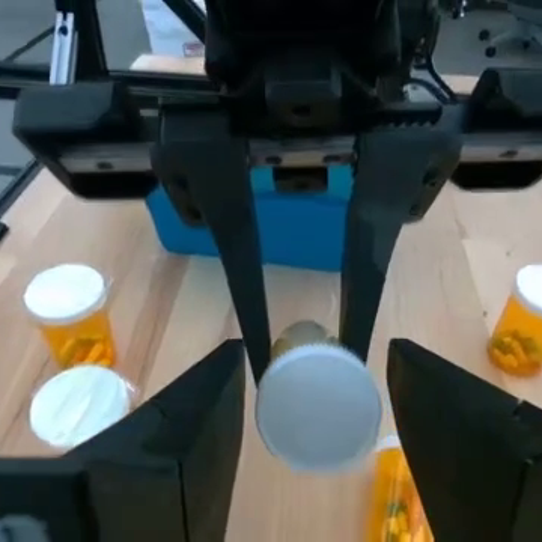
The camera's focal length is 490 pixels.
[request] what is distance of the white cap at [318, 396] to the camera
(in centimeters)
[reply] 10.1cm from the camera.
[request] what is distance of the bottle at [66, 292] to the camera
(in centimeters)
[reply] 28.3cm from the camera.
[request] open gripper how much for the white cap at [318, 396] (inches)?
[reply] 1.0in, roughly.
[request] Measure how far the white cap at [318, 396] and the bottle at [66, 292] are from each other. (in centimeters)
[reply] Best guess: 22.3cm.
